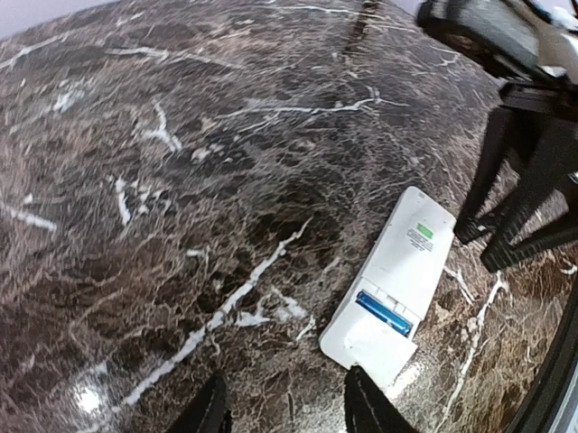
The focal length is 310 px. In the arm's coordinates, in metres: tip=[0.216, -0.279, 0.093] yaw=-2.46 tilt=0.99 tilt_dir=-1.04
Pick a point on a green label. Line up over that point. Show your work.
Green label: pixel (422, 229)
Where the gripper would land: (256, 385)
Gap right in the image ≈ 0.121 m
Gap up in the image ≈ 0.105 m
Image right, in the arm's axes = (cos(yaw), sin(yaw)) = (cos(-2.46), sin(-2.46)) = (-0.777, -0.630)
Image up, in the arm's axes = (-sin(yaw), cos(yaw)) = (0.630, -0.777)
Move = gap right · image right + gap up · image up = 0.121 · (-0.777, -0.630) + 0.105 · (0.630, -0.777) = (-0.028, -0.158) m
Target = tip + move = (0.216, -0.279) + (-0.028, -0.158) = (0.188, -0.437) m
Length of the move = √((-0.028)² + (-0.158)²) = 0.160 m
Lined up already (within 0.02 m)? 0.160 ≥ 0.02, so no
